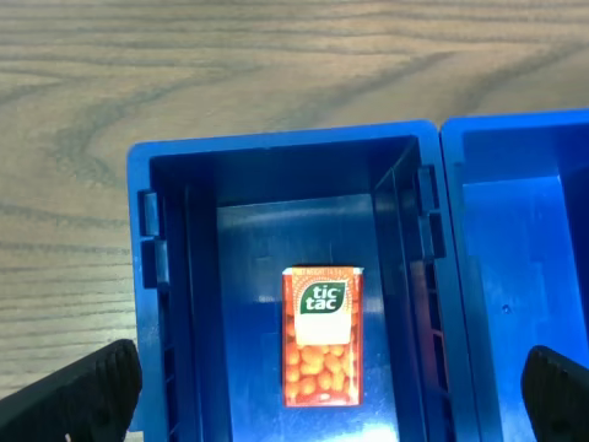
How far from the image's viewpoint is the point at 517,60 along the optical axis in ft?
0.70

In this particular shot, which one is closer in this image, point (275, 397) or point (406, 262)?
point (406, 262)

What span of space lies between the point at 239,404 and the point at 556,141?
0.590 feet

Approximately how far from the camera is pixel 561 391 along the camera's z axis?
7.3cm

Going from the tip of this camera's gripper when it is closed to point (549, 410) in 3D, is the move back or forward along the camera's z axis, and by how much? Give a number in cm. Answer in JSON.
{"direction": "back", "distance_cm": 1.9}

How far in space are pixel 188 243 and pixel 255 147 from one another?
0.166 feet

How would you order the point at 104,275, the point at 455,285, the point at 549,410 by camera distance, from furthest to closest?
the point at 104,275, the point at 455,285, the point at 549,410

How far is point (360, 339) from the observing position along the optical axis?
0.510 ft

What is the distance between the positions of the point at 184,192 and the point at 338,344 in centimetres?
8.3

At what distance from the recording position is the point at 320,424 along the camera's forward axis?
0.628 feet

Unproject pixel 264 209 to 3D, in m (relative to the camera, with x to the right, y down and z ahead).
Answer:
(-0.015, -0.006, 0.205)

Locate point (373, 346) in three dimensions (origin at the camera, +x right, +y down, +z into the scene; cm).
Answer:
(4.0, 6.3, 19.5)

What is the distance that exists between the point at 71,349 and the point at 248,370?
0.09 meters

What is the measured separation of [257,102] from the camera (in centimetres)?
21.6

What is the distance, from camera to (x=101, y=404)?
8.9 centimetres

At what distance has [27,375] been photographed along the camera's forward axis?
0.20 meters

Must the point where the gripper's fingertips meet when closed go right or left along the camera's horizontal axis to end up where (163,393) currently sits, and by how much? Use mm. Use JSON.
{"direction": "left", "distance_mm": 45}

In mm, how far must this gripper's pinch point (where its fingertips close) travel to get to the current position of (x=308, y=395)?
64

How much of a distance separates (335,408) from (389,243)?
8.6cm

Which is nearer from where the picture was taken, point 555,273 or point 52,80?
point 555,273

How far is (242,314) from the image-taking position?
200mm

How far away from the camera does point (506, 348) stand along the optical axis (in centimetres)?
19.2

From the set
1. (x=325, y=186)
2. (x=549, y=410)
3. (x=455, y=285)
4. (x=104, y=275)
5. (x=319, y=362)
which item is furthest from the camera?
(x=104, y=275)

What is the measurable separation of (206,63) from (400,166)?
0.429ft

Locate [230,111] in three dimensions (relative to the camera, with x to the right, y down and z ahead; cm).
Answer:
(-3.4, -5.9, 21.6)

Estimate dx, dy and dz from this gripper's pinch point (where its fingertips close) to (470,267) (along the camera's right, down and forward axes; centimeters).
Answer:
(4.8, -2.2, 2.4)
